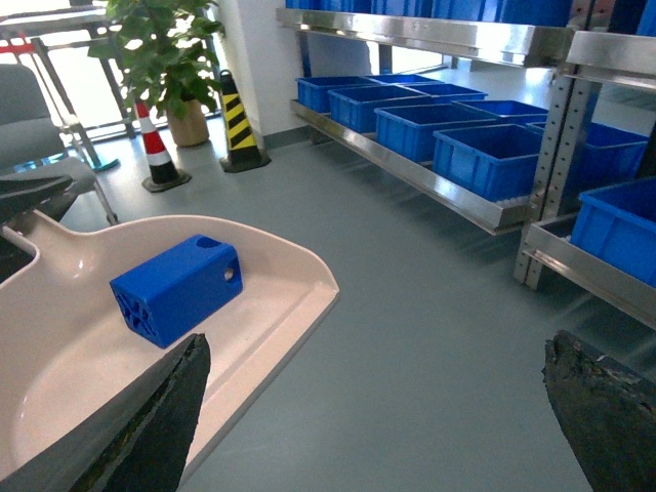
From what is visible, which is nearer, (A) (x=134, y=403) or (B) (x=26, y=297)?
(A) (x=134, y=403)

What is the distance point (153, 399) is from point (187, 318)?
0.767 ft

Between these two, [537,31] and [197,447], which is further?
[537,31]

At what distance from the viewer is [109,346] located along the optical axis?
0.960 ft

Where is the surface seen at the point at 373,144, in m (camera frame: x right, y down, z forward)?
(0.190, -0.537, 1.991)

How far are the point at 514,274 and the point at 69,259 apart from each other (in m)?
1.649

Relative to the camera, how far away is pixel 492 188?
1421mm

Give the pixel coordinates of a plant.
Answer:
(168, 51)

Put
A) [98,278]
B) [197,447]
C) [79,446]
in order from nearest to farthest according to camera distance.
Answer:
[79,446] → [197,447] → [98,278]

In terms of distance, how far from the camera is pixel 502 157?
185.5cm

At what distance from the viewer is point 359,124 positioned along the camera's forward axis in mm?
2111

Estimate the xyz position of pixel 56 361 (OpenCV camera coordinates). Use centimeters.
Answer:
(-18.9, 7.3, 27.7)

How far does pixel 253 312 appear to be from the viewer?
1.040 feet

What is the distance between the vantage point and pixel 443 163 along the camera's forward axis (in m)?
1.619

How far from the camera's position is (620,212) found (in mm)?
1051

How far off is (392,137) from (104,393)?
1799 millimetres

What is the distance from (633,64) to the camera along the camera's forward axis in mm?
907

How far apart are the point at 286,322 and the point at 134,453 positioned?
229 mm
